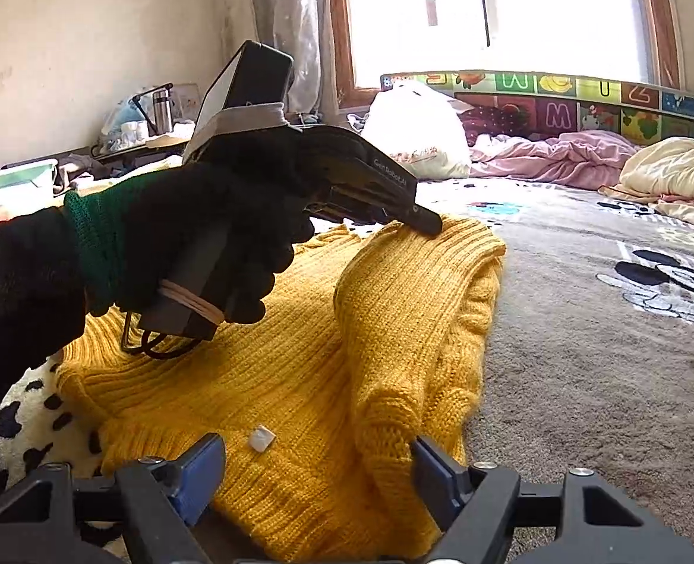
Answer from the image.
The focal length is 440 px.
- From this vantage point, how far off is point (339, 89)? Answer in m.
= 1.98
- Compute the depth of the yellow knit sweater seen at (298, 377) in camera coordinates. Answer in m.
= 0.22
- Please report the distance between the lens and the bed seen at (619, 412). Answer in m.
= 0.20
- Tell me how far it is between point (655, 79) and point (366, 39). Answer in m.
= 1.28
- Please verify whether the lens is less than 0.4 meters from the black knit glove seen at (161, 222).
= Yes.
- At which pixel can you see the green ribbed cuff, and how far away, in m?
= (94, 246), 0.19 meters
